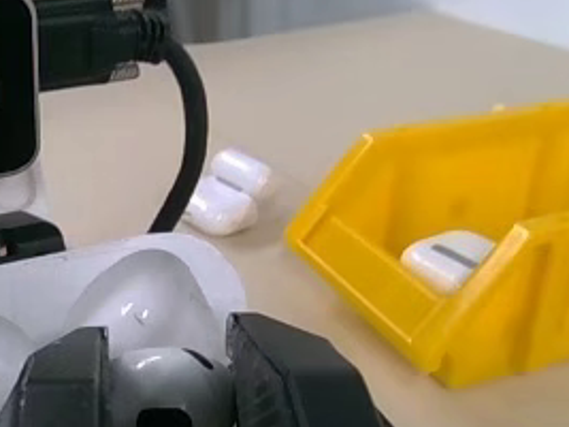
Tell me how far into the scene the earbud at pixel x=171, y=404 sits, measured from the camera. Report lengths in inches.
Somewhere near 3.6 inches.
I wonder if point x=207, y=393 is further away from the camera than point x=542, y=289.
No.
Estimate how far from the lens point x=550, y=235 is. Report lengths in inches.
Somewhere near 12.7 inches.
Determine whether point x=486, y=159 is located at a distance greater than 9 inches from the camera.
Yes.
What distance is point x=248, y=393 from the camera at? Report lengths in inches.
Roughly 3.4 inches.
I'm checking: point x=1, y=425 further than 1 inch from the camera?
Yes.
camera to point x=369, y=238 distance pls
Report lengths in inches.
16.7 inches or so.
